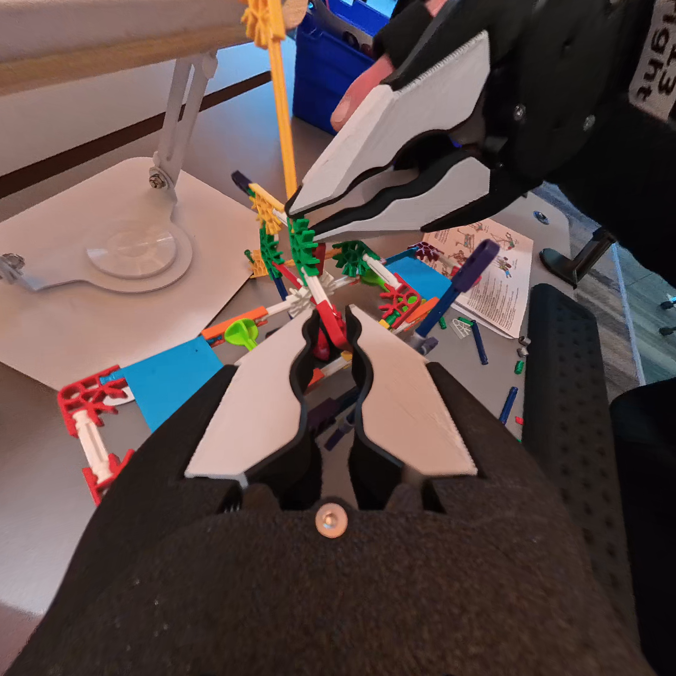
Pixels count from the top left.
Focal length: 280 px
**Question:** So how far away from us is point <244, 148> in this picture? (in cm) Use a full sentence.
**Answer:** The distance between the lens and point <244, 148> is 35.2 centimeters.

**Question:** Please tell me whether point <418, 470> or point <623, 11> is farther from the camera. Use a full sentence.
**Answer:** Between point <418, 470> and point <623, 11>, the object deeper in the scene is point <623, 11>.

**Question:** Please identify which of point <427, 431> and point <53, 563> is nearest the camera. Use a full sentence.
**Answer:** The nearer to the camera, of point <427, 431> and point <53, 563>, is point <427, 431>.

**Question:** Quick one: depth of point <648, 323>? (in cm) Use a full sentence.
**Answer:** From the lens, point <648, 323> is about 213.5 centimeters away.

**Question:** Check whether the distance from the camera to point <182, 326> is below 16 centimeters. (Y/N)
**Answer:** N.

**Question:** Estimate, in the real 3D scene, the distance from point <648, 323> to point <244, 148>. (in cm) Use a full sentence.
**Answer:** The straight-line distance between point <648, 323> and point <244, 148> is 303.7 centimeters.

